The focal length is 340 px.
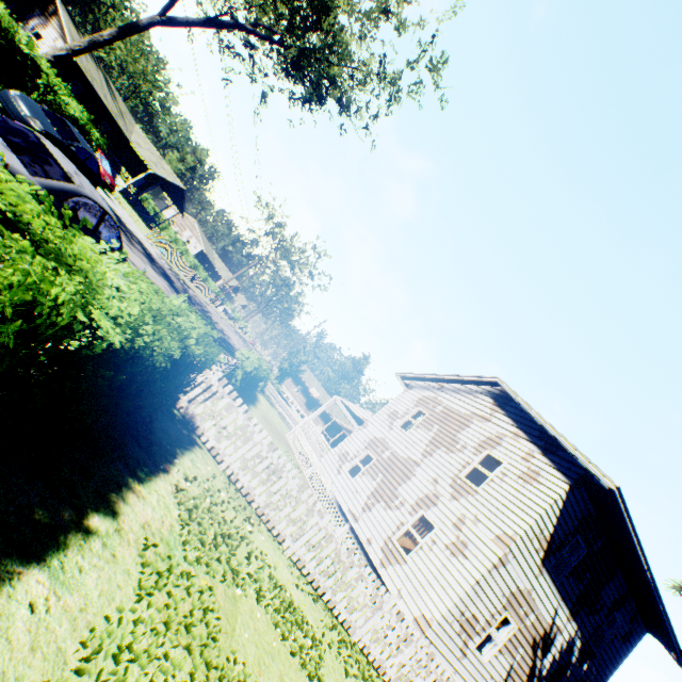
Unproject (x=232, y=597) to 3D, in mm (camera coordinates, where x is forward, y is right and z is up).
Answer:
(4820, -1529, -3623)

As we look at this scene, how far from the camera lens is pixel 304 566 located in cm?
829

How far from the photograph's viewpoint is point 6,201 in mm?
2238

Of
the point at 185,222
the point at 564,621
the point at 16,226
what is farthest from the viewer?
the point at 185,222

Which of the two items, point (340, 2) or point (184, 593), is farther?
point (340, 2)

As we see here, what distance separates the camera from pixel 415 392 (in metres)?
19.5

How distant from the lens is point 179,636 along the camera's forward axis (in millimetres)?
3506

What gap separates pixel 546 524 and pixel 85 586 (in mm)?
12359

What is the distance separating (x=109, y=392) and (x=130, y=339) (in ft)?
3.52

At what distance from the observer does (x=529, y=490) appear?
11.5 meters

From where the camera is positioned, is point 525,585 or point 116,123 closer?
point 525,585

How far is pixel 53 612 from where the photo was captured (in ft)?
8.51

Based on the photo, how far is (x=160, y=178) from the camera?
134 ft

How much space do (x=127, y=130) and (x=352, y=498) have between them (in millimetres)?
45730

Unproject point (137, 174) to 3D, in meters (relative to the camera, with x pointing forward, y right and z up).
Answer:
(44.78, -26.66, 21.90)

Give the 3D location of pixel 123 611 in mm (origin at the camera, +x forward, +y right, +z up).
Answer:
(3094, -1977, -2451)

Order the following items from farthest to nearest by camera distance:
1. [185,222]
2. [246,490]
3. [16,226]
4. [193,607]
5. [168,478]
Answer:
[185,222] → [246,490] → [168,478] → [193,607] → [16,226]

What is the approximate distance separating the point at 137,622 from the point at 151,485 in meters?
2.05

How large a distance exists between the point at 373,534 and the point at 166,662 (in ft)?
37.7

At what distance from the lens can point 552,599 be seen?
38.2 ft

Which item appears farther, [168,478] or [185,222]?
[185,222]

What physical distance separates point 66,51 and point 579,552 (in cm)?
3143

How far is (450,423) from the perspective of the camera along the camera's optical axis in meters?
16.0
